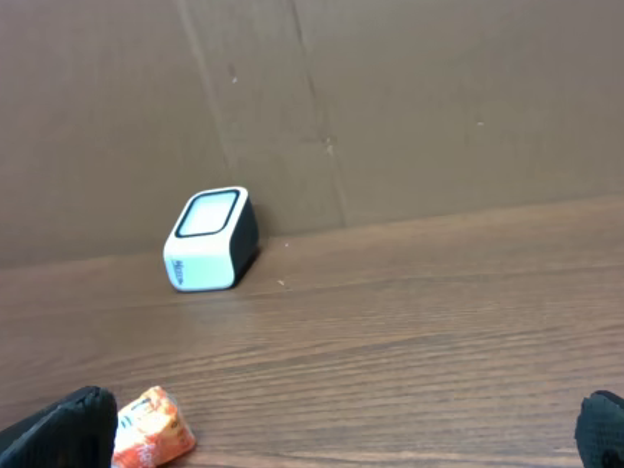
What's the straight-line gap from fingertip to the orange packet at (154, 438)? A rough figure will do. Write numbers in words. eleven inches
